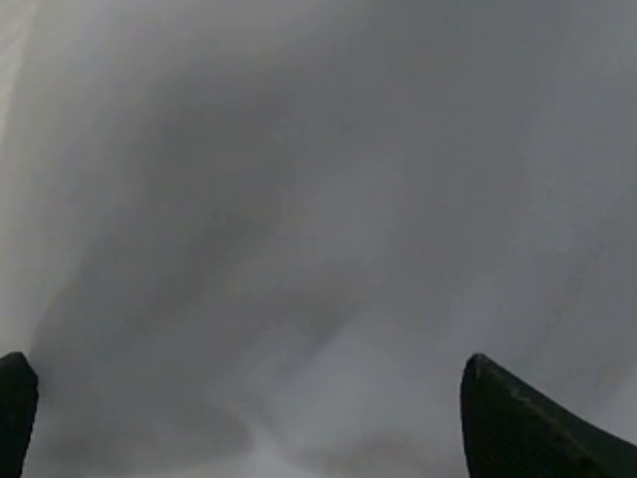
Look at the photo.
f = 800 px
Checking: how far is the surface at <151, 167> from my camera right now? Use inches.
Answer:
7.8 inches
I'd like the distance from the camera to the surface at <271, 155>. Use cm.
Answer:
19.5 centimetres
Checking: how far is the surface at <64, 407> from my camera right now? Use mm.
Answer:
213 millimetres
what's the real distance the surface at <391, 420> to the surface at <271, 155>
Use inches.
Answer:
3.0 inches
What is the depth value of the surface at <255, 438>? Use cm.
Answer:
21.0 centimetres
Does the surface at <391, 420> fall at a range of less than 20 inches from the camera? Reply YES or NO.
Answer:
YES
